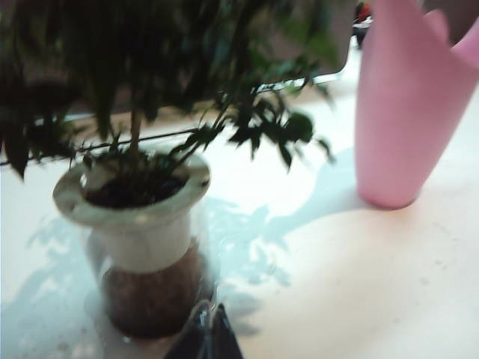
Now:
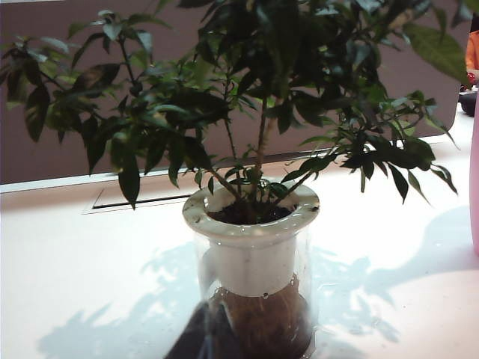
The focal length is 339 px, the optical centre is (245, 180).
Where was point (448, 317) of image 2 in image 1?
[332, 257]
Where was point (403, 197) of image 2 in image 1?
[290, 165]
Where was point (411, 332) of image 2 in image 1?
[301, 275]
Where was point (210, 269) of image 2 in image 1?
[98, 251]
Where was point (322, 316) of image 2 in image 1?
[224, 270]
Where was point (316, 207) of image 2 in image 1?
[207, 181]
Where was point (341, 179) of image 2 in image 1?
hidden
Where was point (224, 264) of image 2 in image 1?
[112, 246]
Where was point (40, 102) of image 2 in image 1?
out of view
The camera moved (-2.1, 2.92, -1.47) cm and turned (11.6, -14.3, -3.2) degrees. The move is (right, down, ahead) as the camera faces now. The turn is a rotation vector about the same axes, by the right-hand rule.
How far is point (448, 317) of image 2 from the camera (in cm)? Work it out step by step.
Match in image 1: (332, 257)
Lens distortion: small
Corrected for the turn = (332, 257) rotated by (-11.6, 14.3, 3.2) degrees = (434, 356)
Disparity in y = 356 - 317 = 39 px
Pixels from centre = 356 - 180 = 176 px
Depth = (focal length * move down - pixels from centre * move ahead) / disparity = (339 * 2.92 - 176 * (-1.47)) / 39 = (989.88 - (-258.72)) / 39 = 1248.6 / 39 = 32.0 cm
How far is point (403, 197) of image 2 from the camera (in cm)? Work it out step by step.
Match in image 1: (290, 165)
Lens distortion: small
Corrected for the turn = (290, 165) rotated by (-11.6, 14.3, 3.2) degrees = (381, 241)
Disparity in y = 241 - 197 = 44 px
Pixels from centre = 241 - 180 = 61 px
Depth = (focal length * move down - pixels from centre * move ahead) / disparity = (339 * 2.92 - 61 * (-1.47)) / 44 = (989.88 - (-89.67)) / 44 = 1079.55 / 44 = 24.5 cm
